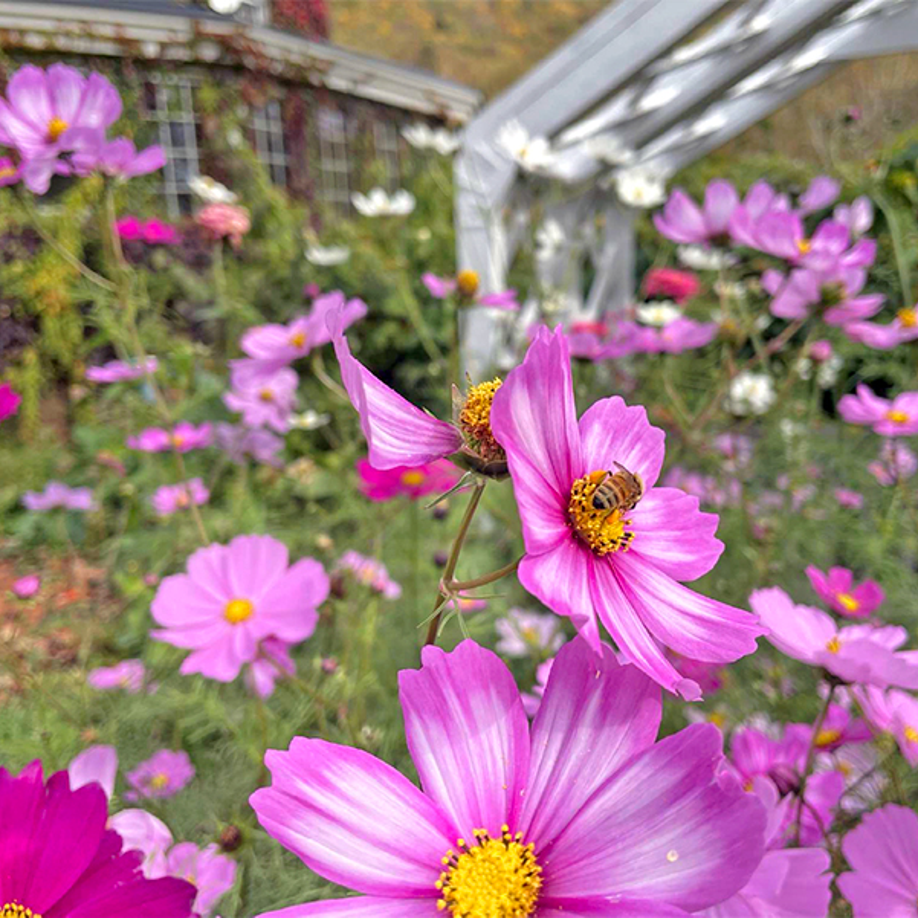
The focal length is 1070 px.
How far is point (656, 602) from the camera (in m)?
0.20
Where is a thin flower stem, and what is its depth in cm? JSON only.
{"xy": [454, 559], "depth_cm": 18.3}
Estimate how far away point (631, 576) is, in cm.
20.1
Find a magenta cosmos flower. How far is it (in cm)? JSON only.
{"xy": [611, 524], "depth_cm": 20.1}
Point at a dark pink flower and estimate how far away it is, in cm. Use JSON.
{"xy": [521, 801], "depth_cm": 18.5}
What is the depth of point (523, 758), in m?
0.18
